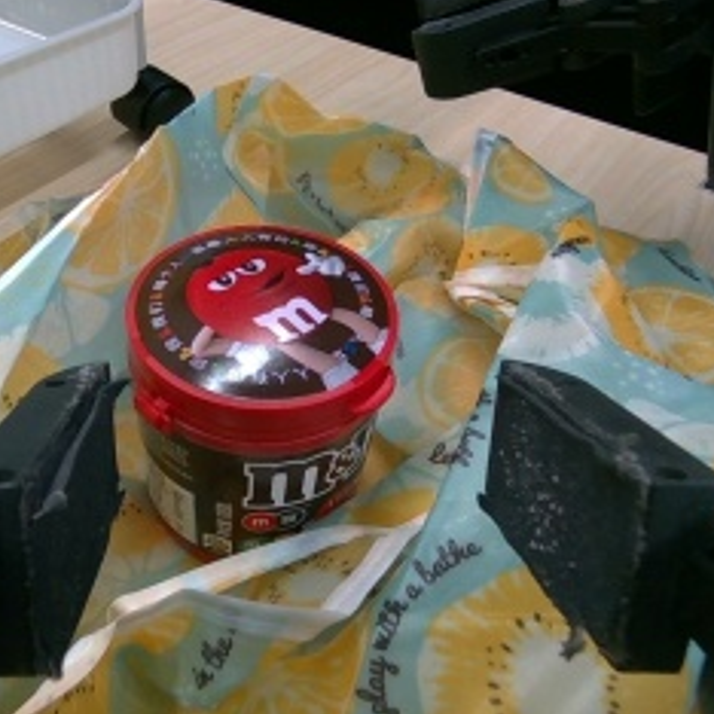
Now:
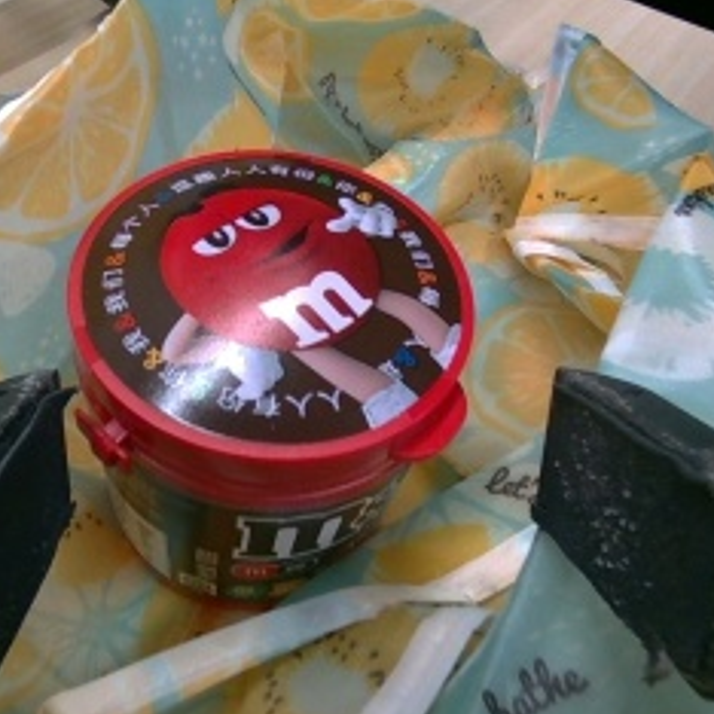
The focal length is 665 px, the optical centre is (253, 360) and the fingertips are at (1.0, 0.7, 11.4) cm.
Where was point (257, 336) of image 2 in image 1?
[252, 337]
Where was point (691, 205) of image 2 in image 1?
[562, 251]
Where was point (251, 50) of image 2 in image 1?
[243, 159]
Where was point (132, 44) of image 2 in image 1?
[163, 158]
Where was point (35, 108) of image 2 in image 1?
[106, 200]
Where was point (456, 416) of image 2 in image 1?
[387, 387]
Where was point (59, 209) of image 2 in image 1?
[113, 269]
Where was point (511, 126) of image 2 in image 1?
[449, 206]
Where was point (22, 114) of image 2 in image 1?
[99, 203]
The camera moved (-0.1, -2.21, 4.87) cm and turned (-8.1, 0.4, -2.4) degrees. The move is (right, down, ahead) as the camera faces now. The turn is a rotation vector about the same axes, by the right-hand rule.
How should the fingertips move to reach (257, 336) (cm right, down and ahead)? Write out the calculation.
Match in image 1: (252, 337)
Lens distortion: small
Corrected for the turn = (252, 337) rotated by (8.1, -0.4, 2.4) degrees = (250, 242)
Parallax in y = 242 − 336 = -94 px
Pixels from centre = 242 − 360 = -118 px
Depth = (focal length × move down − pixels from centre × move ahead) / parallax = (665 × (-2.21) − (-118) × 4.87) / (-94) = (-1469.65 − (-574.66)) / (-94) = -894.99 / (-94) = 9.5 cm
Right of the camera = (x − centre x) × depth / focal length = (257 − 253) × 9.5 / 665 = 0.1 cm
Down from the camera = (y − centre y) × depth / focal length = (336 − 360) × 9.5 / 665 = -0.3 cm
Offset = (right, down, depth) − fingertips = (0.1, -0.3, 9.5) − (1.0, 0.7, 11.4) = (-0.9, -1.0, -1.9) cm
Would the fingertips close on that exact spot? maybe
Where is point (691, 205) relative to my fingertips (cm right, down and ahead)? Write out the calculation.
Match in image 1: (562, 251)
Lens distortion: small
Corrected for the turn = (562, 251) rotated by (8.1, -0.4, 2.4) degrees = (573, 166)
Parallax in x = 573 − 691 = -118 px
Pixels from centre = 573 − 253 = 320 px
Depth = (focal length × move right − pixels from centre × move ahead) / parallax = (665 × (-0.1) − 320 × 4.87) / (-118) = (-66.5 − 1558.4) / (-118) = -1624.9 / (-118) = 13.8 cm
Right of the camera = (x − centre x) × depth / focal length = (691 − 253) × 13.8 / 665 = 9.1 cm
Down from the camera = (y − centre y) × depth / focal length = (205 − 360) × 13.8 / 665 = -3.2 cm
Offset = (right, down, depth) − fingertips = (9.1, -3.2, 13.8) − (1.0, 0.7, 11.4) = (8.1, -3.9, 2.4) cm
Would the fingertips close on that exact spot? no
